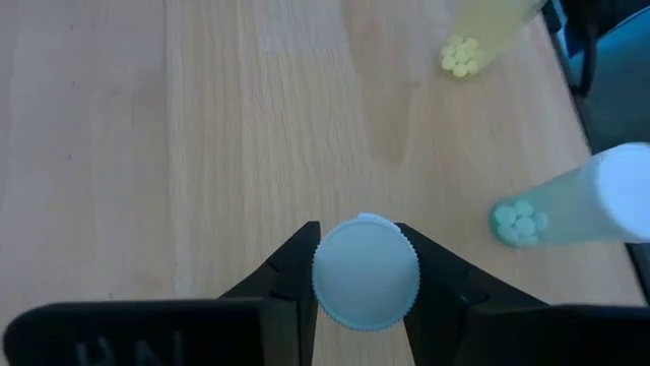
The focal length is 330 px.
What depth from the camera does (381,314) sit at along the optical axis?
0.249ft

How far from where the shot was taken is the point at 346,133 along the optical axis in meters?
0.155

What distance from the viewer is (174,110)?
0.157 metres

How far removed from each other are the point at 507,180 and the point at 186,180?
146 mm

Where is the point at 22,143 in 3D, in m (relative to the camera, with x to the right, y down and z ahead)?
(-0.185, -0.025, 0.197)

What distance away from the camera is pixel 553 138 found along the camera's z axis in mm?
156

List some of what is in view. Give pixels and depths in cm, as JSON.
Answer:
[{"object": "bottle", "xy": [366, 273], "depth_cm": 7.9}]

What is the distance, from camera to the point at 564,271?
0.460 feet

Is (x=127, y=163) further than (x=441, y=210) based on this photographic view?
Yes

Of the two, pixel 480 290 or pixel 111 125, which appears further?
pixel 111 125

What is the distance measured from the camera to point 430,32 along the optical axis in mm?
171

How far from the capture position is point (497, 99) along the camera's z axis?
161 millimetres

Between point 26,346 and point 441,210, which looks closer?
point 26,346

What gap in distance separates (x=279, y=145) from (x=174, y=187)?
51 millimetres

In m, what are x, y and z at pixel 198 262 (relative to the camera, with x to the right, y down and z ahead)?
(-0.055, 0.033, 0.139)

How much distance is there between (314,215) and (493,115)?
9.9 cm

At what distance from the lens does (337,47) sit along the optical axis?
0.167 meters

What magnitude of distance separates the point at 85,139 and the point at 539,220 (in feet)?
0.796
